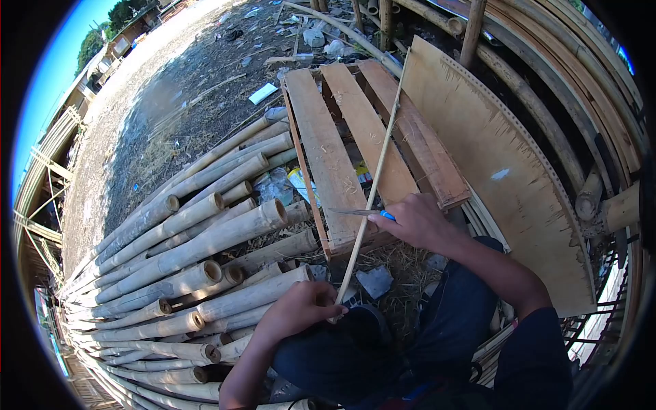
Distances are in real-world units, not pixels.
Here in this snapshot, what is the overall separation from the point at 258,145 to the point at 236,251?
0.49 metres

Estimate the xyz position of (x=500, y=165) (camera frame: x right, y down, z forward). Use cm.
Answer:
(57.1, -12.3, 55.2)

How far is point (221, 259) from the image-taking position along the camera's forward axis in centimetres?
86.4

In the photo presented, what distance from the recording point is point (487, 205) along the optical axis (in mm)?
660

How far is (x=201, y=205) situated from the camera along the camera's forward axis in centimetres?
73.1

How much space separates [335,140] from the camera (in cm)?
47.0

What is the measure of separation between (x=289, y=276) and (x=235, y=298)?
20.5 centimetres

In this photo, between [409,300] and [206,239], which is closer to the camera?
[206,239]

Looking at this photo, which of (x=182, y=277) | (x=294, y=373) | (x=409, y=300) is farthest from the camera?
(x=409, y=300)

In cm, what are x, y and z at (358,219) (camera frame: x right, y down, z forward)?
(4.3, 3.4, 39.2)

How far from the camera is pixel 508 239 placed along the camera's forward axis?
579 millimetres

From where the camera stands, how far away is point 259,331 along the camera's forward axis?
236mm

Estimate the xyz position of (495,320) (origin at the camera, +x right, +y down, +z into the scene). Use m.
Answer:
(0.646, 0.481, 0.553)

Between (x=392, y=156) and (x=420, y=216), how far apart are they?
0.19 metres

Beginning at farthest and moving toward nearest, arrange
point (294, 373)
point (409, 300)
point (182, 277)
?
1. point (409, 300)
2. point (182, 277)
3. point (294, 373)

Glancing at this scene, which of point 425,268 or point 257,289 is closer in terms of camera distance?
point 257,289

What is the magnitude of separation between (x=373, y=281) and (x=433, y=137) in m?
0.49

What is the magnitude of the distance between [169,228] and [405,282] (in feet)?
3.44

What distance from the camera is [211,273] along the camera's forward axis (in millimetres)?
579

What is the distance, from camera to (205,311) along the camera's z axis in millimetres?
534

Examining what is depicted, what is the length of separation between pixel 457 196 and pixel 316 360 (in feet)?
1.43

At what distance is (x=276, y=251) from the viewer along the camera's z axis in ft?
2.49
